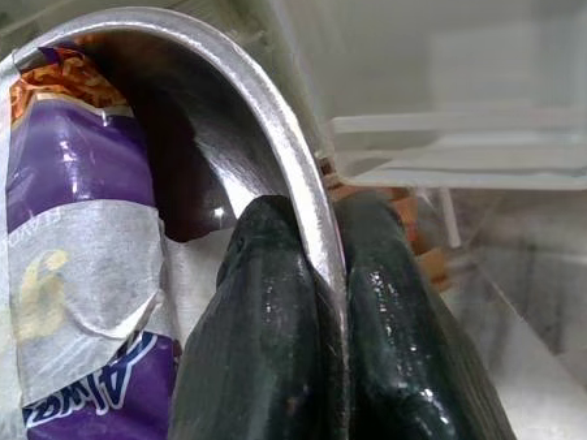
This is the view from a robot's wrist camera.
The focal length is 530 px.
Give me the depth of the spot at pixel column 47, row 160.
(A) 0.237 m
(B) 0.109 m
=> B
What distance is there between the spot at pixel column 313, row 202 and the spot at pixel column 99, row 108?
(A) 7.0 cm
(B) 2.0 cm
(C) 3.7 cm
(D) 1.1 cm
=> A
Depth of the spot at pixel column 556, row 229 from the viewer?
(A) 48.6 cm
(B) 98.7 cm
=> B
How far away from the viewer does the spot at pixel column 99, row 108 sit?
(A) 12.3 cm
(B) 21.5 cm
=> A
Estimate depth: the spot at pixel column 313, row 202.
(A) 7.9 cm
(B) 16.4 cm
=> A
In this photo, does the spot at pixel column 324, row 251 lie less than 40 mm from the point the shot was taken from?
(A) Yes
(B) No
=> B
